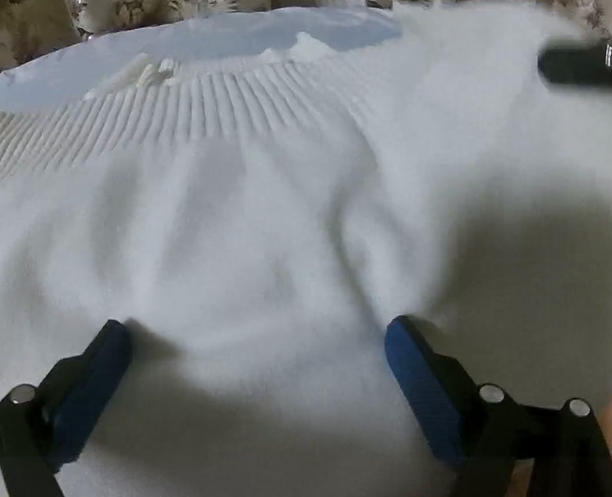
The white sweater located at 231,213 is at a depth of 0.129 m.
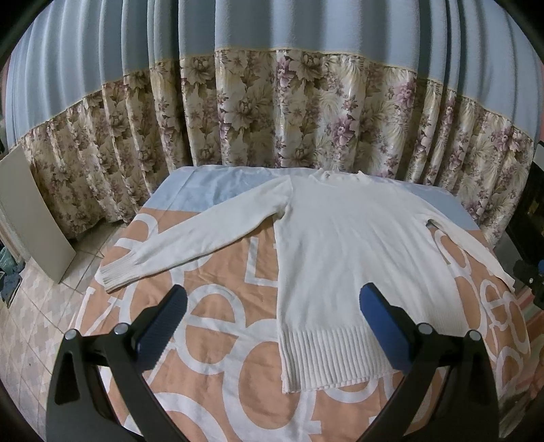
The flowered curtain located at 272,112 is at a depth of 0.756 m.
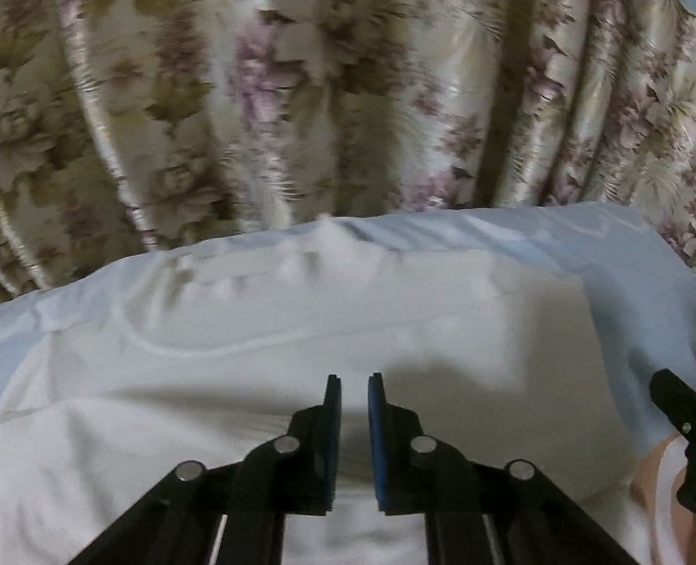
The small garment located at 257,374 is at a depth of 0.164 m.
